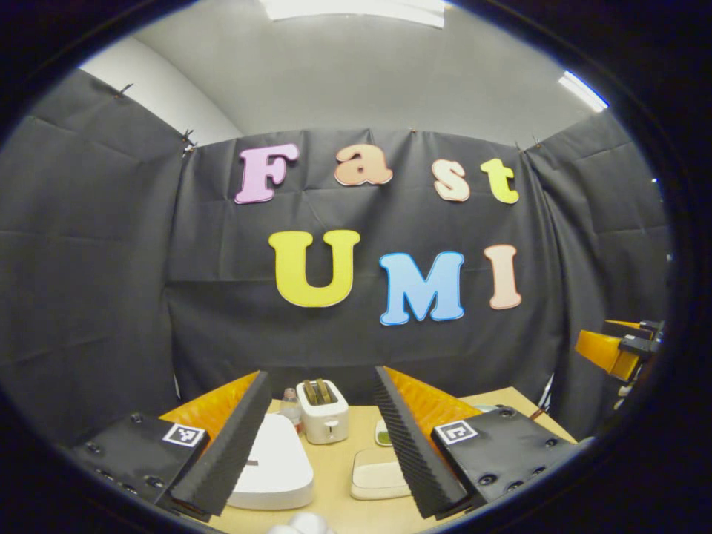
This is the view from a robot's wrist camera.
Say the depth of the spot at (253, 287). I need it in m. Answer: Roughly 0.93m.
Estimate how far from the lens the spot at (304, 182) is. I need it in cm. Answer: Approximately 103cm.
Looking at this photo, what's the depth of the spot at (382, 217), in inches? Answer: Roughly 40in from the viewpoint.
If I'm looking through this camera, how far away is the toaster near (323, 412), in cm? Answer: Maybe 57cm.
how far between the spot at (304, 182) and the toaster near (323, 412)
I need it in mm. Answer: About 1058mm.
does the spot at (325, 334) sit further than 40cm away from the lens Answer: Yes
